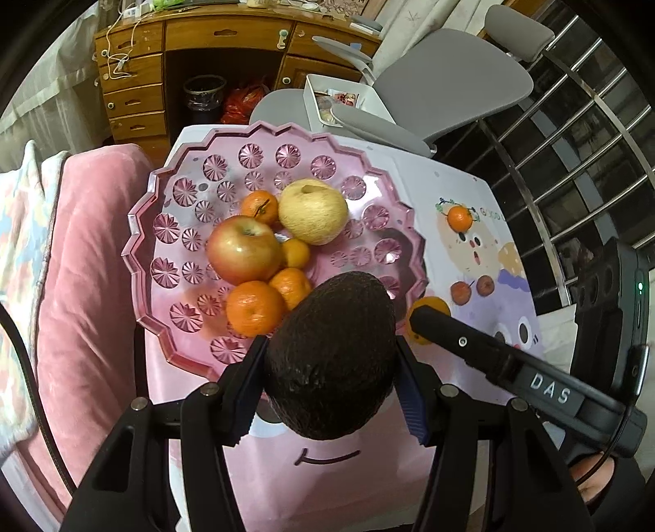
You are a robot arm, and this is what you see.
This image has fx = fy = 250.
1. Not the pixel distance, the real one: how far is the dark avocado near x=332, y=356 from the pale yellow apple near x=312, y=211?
16.2cm
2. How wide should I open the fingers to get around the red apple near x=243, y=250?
6.0cm
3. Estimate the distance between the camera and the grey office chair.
47.7cm
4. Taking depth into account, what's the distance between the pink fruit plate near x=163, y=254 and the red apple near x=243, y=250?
7.5cm
